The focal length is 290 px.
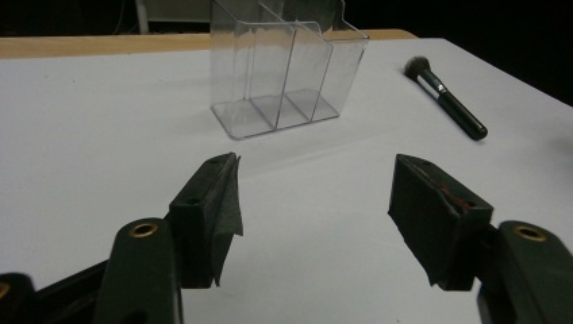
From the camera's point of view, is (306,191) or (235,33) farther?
(306,191)

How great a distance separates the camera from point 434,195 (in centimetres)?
7.7

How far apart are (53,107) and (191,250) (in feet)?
0.82

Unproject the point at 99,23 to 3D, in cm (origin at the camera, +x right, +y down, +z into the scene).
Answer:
(-101.1, -75.1, 157.6)

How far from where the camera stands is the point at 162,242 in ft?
0.21

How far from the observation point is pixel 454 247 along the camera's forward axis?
7.0cm

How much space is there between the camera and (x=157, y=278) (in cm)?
5.4

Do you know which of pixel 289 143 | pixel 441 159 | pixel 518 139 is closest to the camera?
pixel 289 143

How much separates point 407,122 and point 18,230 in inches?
13.74

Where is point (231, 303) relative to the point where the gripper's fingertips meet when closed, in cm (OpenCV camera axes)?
(-4.0, 7.0, 4.6)

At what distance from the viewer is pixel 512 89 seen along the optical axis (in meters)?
0.47

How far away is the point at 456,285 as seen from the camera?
2.88 inches

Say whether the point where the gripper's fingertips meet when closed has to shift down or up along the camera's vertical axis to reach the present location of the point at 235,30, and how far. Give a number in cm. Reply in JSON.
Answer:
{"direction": "up", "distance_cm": 9.5}

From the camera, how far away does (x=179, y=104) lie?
0.28m

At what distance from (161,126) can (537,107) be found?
52.3 cm

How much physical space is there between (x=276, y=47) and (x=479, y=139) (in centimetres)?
26.0

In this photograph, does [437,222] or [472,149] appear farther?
[472,149]

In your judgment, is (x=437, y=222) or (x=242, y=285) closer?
(x=437, y=222)

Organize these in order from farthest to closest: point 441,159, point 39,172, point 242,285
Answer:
point 441,159 > point 39,172 > point 242,285

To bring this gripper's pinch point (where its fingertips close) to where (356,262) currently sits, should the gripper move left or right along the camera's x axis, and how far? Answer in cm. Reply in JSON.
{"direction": "right", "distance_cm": 3.6}

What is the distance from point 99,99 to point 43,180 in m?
0.10

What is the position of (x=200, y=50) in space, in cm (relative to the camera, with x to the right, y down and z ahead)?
(-10.8, -14.1, 37.1)

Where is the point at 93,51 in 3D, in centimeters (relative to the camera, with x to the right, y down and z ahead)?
(-23.5, -13.5, 35.6)

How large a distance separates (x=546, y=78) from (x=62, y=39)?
1028mm

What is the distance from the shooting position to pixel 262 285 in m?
0.17

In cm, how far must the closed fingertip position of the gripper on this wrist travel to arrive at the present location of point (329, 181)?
13.2

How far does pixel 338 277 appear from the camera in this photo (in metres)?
0.18
